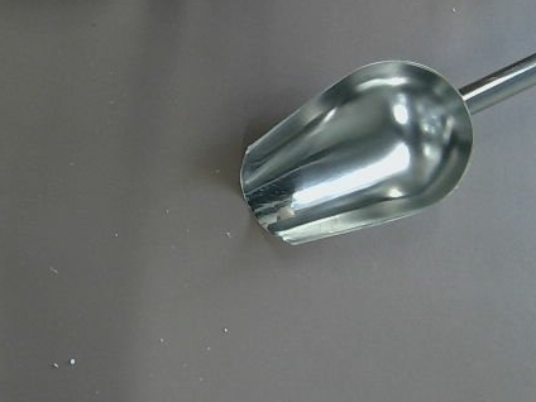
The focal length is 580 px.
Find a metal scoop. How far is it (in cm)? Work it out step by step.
Location: (377, 149)
Endpoints: (388, 62), (461, 176)
Size in the image = √((461 - 388)² + (176 - 62)²) = 135 px
True size ≈ 8.4 cm
Distance = focal length × true size / size in the image = 580 × 8.4 / 135 = 36.1 cm
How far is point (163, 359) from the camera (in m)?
0.39
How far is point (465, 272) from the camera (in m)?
0.40
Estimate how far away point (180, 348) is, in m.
0.39
